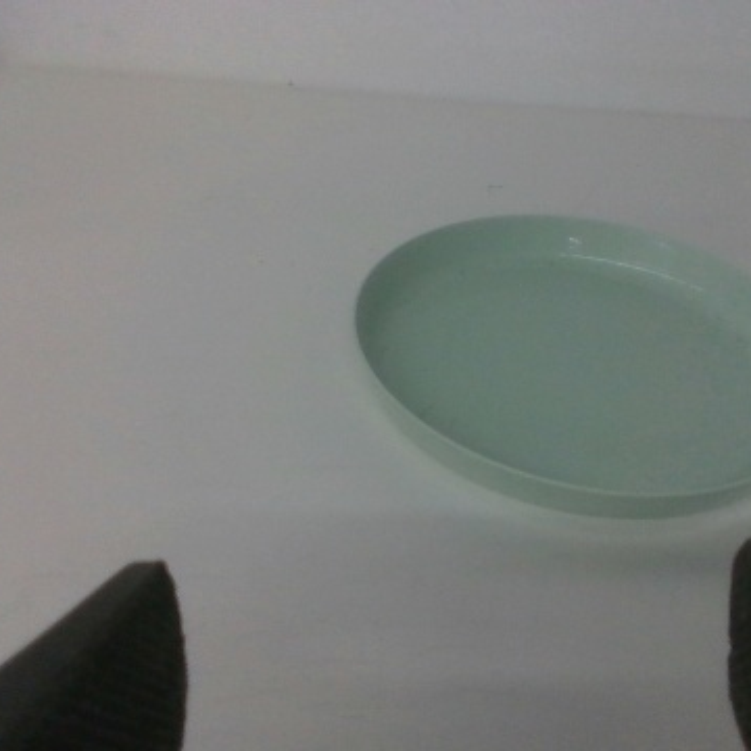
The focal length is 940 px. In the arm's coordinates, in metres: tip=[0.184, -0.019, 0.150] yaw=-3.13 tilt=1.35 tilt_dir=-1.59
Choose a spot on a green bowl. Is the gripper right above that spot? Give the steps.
Green bowl: at (589, 359)
Where the gripper would land: below the picture
Error right in the picture ≈ 0.072 m
Error up in the picture ≈ 0.235 m
Picture right, in the arm's axes = (cos(yaw), sin(yaw)) = (cos(-3.13), sin(-3.13)) = (-1.000, -0.012)
Picture up, in the arm's axes = (-sin(yaw), cos(yaw)) = (0.012, -1.000)
Move = error right · picture right + error up · picture up = 0.072 · (-1.000, -0.012) + 0.235 · (0.012, -1.000) = (-0.069, -0.236) m
Target = tip + move = (0.184, -0.019) + (-0.069, -0.236) = (0.115, -0.255) m
Distance to move = √((-0.069)² + (-0.236)²) = 0.246 m
Lined up (within 0.02 m)? 0.246 ≥ 0.02, so no
